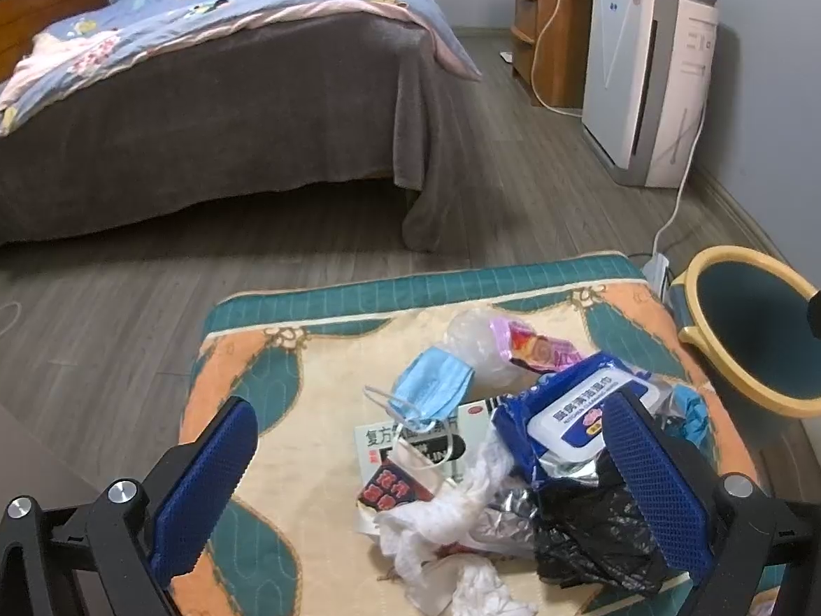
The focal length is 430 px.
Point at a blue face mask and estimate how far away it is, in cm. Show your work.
Location: (431, 387)
Endpoints: (401, 374), (458, 408)
Size in pixels = sqrt((458 - 401)^2 + (408 - 374)^2) = 66 px
Physical size: about 5.2 cm
Distance = focal length * physical size / size in pixels = 430 * 5.2 / 66 = 33.9 cm
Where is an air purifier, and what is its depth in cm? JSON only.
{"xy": [649, 89], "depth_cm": 94.1}
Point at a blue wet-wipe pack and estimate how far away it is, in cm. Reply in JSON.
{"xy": [571, 411], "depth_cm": 29.3}
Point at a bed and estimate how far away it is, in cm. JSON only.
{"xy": [187, 95], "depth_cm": 74.3}
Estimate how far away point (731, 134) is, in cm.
91.7
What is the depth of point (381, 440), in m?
0.31
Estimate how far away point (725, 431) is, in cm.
31.7
